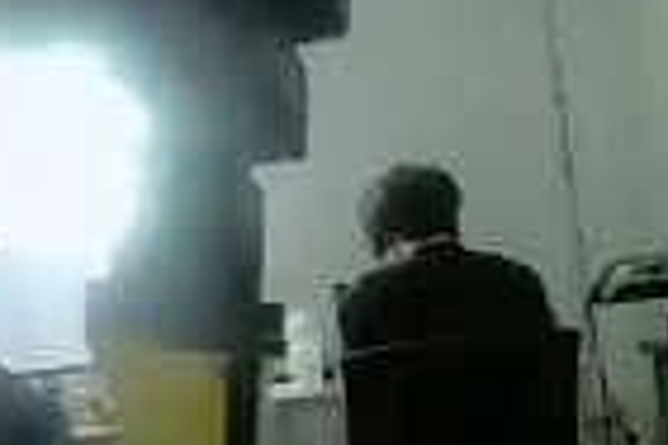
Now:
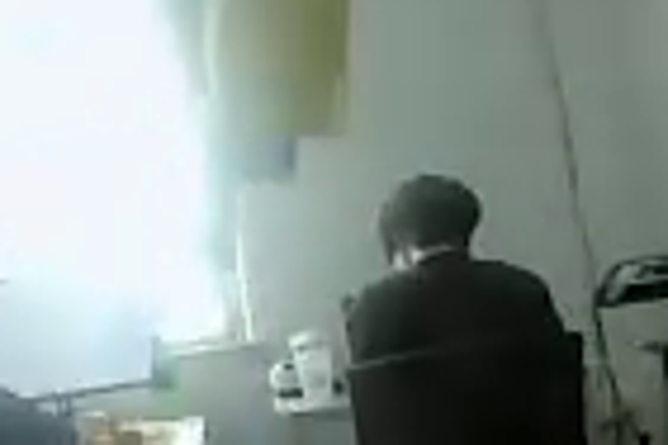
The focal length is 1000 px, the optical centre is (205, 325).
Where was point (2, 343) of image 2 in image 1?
out of view
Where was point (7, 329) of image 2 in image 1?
out of view
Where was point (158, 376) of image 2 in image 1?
hidden
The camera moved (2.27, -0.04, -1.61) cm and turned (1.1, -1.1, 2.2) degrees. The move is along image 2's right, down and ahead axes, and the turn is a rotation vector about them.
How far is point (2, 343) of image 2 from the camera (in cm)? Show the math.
In image 1: out of view, so can't triangulate
Depth by eye: about 245.9 cm
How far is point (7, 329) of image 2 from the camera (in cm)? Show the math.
In image 1: out of view, so can't triangulate
Depth by eye: about 246.4 cm
